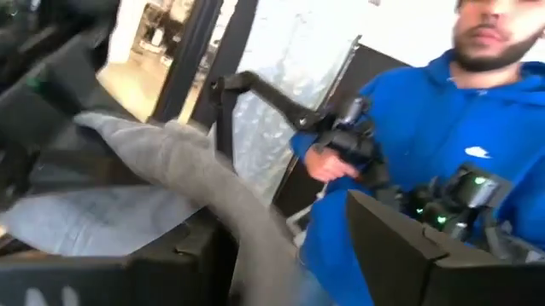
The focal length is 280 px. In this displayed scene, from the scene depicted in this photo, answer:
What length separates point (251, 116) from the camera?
2545 mm

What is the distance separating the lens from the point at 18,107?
4.65 inches

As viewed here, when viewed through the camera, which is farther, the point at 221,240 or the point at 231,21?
the point at 231,21

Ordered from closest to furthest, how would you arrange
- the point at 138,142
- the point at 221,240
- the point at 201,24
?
the point at 221,240, the point at 138,142, the point at 201,24

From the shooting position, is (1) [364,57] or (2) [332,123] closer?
(2) [332,123]

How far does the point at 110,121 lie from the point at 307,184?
219.3 centimetres

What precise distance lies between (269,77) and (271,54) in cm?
19.1

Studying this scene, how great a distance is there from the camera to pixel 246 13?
2285 millimetres

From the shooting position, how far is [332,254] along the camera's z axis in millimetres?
714

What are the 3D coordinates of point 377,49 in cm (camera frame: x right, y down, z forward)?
(80.2, -79.8, 211.0)

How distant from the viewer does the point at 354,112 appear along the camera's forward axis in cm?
56.9

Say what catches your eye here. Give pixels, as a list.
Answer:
- grey cloth [196, 166]

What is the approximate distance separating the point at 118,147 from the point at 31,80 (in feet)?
0.187

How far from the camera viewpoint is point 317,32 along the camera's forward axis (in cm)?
222.8

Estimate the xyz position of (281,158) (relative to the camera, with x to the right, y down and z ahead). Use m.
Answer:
(0.079, 0.053, 2.443)

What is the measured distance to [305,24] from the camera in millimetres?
2263

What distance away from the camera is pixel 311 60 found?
2246 mm

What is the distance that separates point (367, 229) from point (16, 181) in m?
0.148
